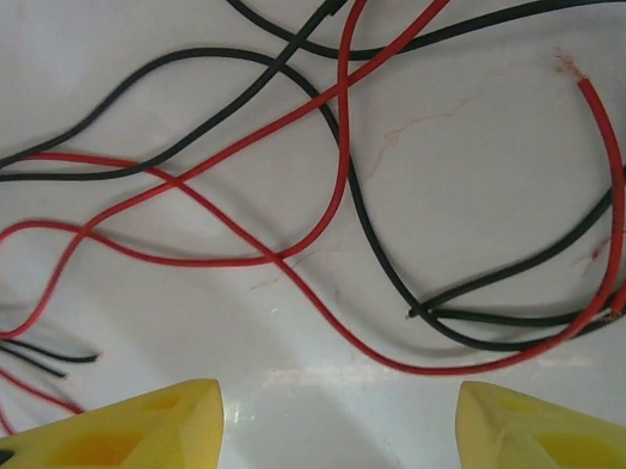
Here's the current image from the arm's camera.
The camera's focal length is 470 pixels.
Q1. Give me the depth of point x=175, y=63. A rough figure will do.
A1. 18 cm

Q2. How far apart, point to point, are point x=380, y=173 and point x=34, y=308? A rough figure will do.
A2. 19 cm

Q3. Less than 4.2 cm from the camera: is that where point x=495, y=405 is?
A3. no

